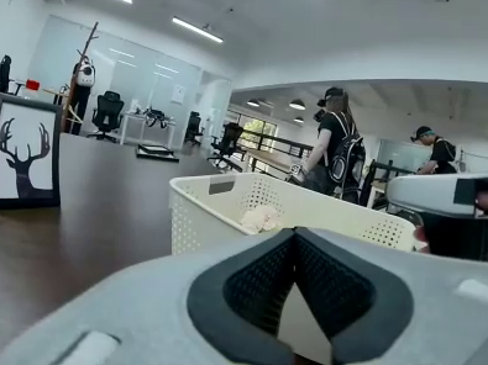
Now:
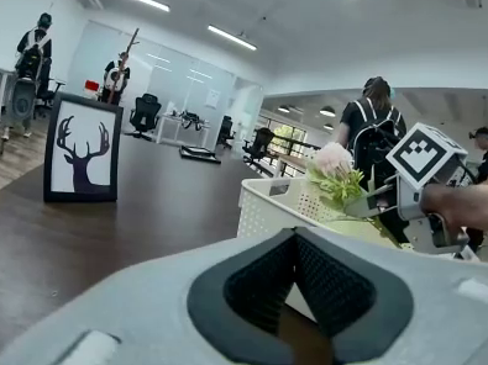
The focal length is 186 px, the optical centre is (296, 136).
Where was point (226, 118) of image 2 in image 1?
[194, 114]
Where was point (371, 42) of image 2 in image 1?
[338, 35]
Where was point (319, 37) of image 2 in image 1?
[287, 30]
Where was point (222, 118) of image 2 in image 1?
[190, 115]
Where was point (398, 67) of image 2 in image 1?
[364, 60]
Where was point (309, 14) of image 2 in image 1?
[277, 6]
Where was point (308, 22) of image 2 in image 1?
[276, 14]
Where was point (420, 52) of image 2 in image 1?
[387, 44]
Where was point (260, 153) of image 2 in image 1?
[229, 149]
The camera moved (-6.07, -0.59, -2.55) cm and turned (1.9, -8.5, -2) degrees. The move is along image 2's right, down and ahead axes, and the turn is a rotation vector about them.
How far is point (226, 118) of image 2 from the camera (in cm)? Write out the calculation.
In image 1: (194, 114)
Lens distortion: too large to triangulate
Depth by eye ≈ 505.4 cm
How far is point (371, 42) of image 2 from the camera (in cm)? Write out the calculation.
In image 1: (338, 35)
Lens distortion: too large to triangulate
Depth by eye ≈ 296.6 cm
